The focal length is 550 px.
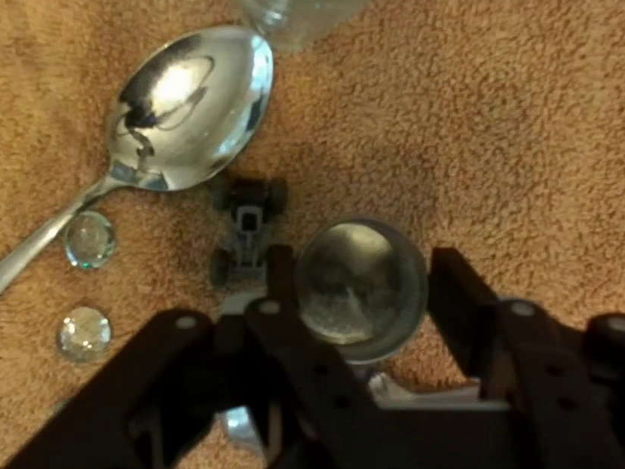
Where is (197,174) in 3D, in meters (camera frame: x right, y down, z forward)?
(-0.037, -0.019, 0.175)

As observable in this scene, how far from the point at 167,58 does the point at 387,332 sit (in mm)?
111

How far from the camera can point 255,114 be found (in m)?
0.17

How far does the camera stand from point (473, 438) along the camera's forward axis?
0.304ft

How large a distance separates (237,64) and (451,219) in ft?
0.31

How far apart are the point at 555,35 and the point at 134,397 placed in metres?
0.19

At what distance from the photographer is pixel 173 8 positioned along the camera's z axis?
0.613 feet

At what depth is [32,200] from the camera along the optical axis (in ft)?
0.58

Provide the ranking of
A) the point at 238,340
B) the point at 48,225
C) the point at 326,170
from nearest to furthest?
the point at 238,340, the point at 48,225, the point at 326,170

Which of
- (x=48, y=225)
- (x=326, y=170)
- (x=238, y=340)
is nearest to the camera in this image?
(x=238, y=340)

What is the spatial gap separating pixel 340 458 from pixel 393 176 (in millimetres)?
138

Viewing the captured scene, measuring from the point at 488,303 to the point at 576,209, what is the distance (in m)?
0.10

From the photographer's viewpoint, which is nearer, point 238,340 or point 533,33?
point 238,340

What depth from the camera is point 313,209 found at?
19.6 centimetres

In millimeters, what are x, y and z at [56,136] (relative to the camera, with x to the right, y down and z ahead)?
(-87, -33, 180)

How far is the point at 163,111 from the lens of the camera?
16.3 cm

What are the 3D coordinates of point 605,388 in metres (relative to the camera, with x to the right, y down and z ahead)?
(0.061, 0.032, 0.123)

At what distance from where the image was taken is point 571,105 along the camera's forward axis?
0.21 meters

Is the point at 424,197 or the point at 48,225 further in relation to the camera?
the point at 424,197

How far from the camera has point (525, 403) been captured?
9.3 cm

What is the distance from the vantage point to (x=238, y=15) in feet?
0.62

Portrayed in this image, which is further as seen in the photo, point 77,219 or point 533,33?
point 533,33

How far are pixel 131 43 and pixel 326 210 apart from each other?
8.9cm
